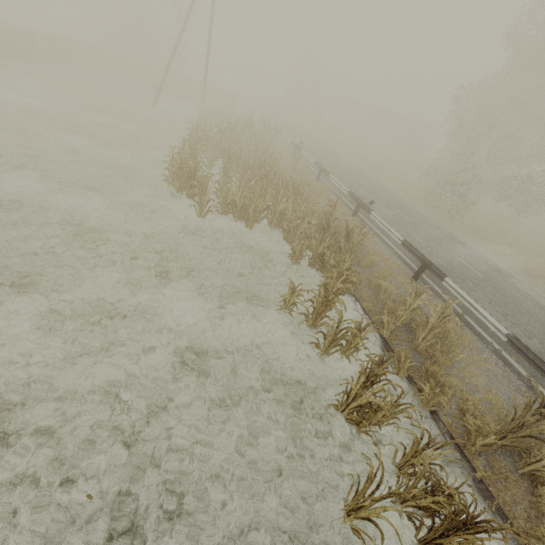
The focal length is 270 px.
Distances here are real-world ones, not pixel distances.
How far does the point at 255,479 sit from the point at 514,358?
8.23 m

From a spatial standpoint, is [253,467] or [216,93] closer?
[253,467]

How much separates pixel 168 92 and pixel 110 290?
3202 cm

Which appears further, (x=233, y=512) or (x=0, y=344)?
(x=0, y=344)

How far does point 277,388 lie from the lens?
232 inches

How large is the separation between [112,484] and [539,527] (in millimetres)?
7037

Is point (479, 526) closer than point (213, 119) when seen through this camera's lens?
Yes

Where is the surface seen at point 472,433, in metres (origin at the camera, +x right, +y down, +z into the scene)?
(3.76, 3.04, 5.14)

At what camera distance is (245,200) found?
10.0m

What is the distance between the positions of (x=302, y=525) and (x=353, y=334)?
3.55 meters

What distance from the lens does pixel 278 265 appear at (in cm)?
967

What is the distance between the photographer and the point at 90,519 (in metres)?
3.61

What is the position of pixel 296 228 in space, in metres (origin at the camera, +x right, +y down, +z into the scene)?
(0.89, -1.61, 9.99)

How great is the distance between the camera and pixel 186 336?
20.6ft

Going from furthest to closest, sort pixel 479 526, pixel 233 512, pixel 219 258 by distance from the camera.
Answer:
pixel 219 258 → pixel 233 512 → pixel 479 526

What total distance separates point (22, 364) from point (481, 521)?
7715mm

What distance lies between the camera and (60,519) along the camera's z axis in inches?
139

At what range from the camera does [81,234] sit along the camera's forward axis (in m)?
7.94

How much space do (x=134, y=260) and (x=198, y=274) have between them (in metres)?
1.81

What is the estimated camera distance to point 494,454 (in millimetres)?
5516

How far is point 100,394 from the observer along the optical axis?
15.8ft

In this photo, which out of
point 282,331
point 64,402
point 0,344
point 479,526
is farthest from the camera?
point 282,331
